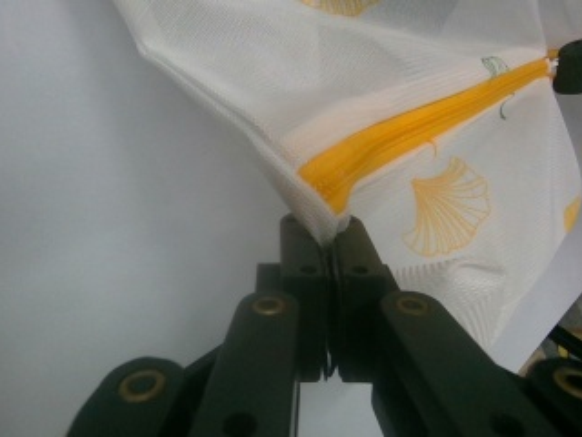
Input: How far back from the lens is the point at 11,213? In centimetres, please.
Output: about 12.3 centimetres
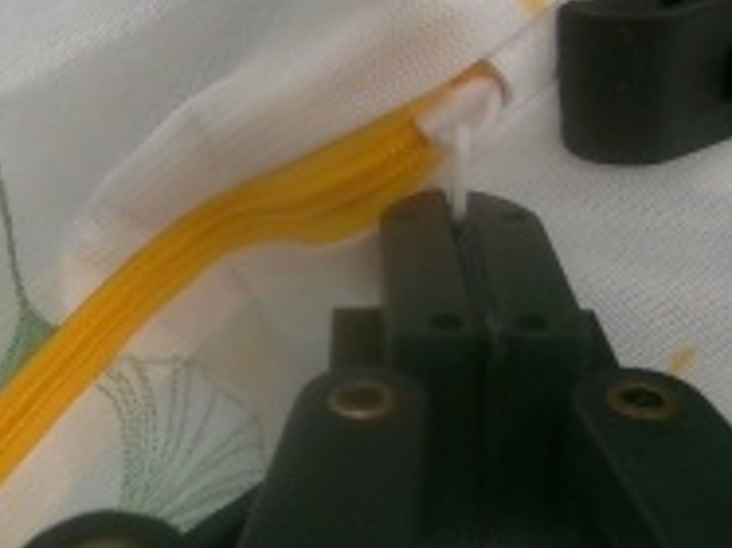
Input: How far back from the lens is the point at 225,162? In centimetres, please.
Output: about 13.2 centimetres
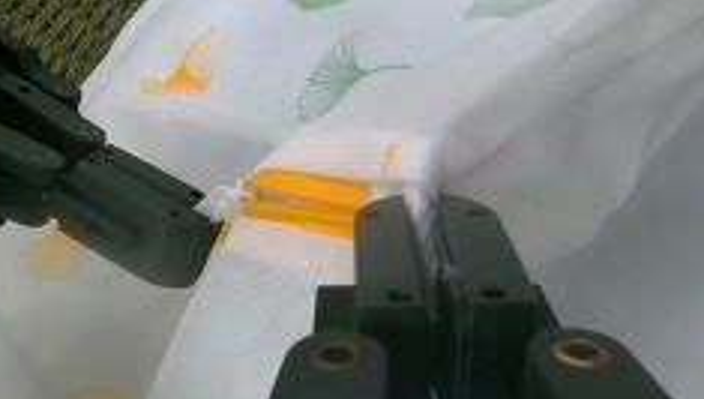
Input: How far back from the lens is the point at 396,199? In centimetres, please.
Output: about 12.4 centimetres
